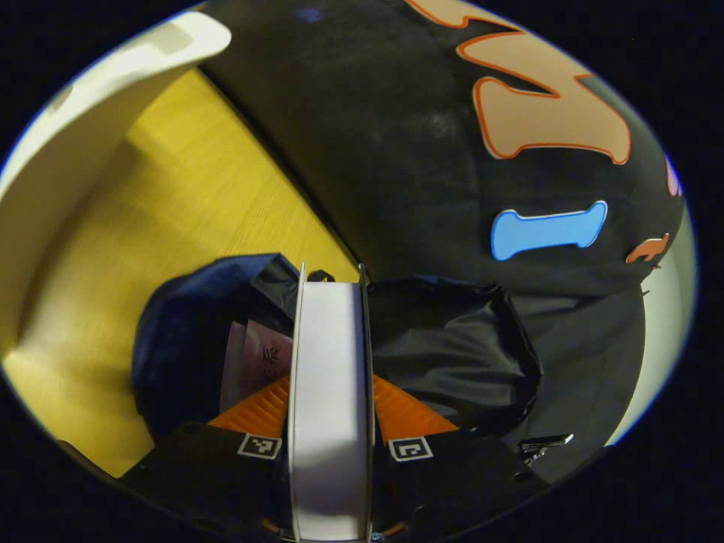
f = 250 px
How far back from the lens is the yellow wooden tabletop near 178,204? [centimetres] Roughly is fine. Say it as you would aloud.
Twenty-one centimetres

How far off is the thick white-edged book near 330,362 from whoever took this picture? [centimetres] Roughly is fine. Say it as you would aloud.
Eleven centimetres

the depth at the spot at pixel 215,204? [centimetres] Roughly is fine. Say it as you would aloud.
Twenty-six centimetres

What is the distance between the camera and the spot at pixel 403,145? [centimetres] Roughly is fine. Say it as you would aloud.
Thirty centimetres

the depth at the spot at pixel 277,395? [centimetres] Roughly is fine. Say it as you would aloud.
Ten centimetres

